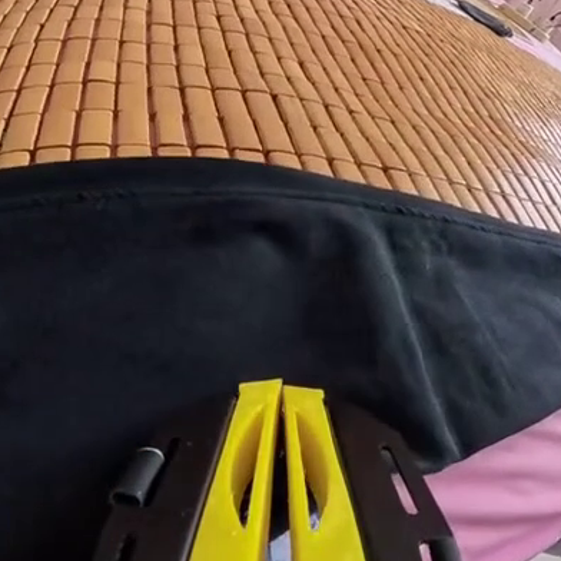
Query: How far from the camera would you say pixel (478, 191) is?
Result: Approx. 37.9 centimetres.
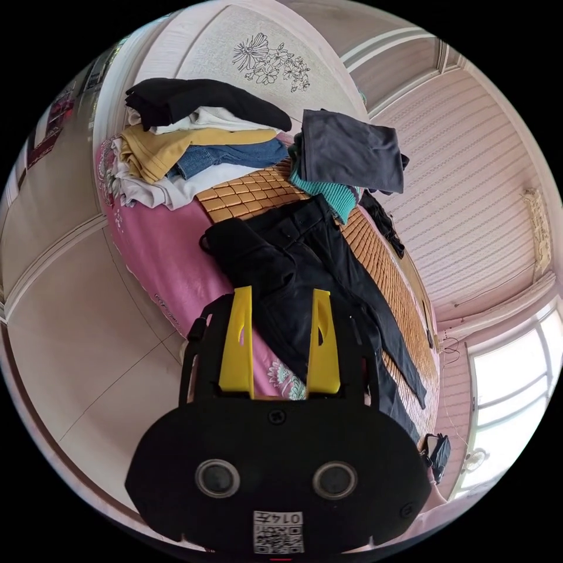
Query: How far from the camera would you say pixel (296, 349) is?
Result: Approx. 22.3 centimetres.
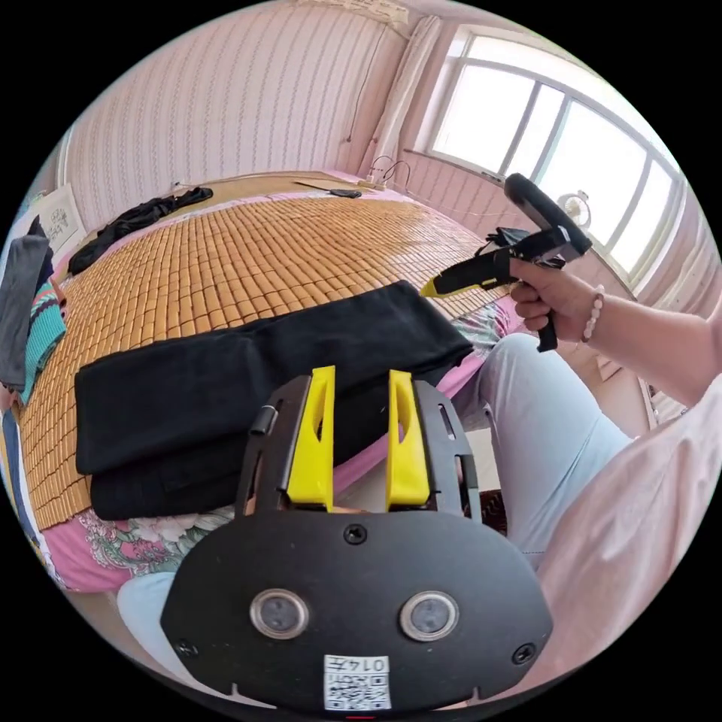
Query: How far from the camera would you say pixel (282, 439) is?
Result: Approx. 7.7 centimetres.
